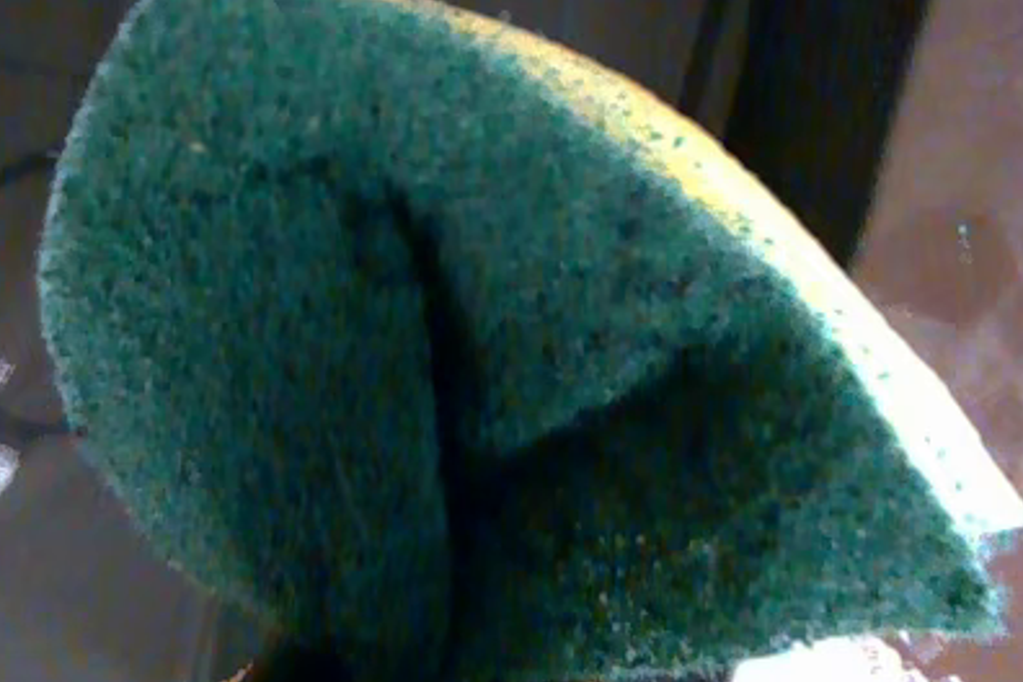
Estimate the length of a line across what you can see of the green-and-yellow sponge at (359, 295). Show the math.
Real size ≈ 7.3 cm
Endpoints: (83, 108), (858, 632)
Size in pixels = sqrt((858 - 83)^2 + (632 - 108)^2) = 936 px
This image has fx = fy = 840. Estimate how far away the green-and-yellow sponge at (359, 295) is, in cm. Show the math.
Distance = focal length * real size / size in pixels = 840 * 7.3 / 936 = 6.6 cm
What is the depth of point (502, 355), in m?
0.07
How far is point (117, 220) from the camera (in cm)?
7.3
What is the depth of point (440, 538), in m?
0.07
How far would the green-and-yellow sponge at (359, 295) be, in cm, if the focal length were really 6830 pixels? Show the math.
Distance = focal length * real size / size in pixels = 6830 * 7.3 / 936 = 53.3 cm
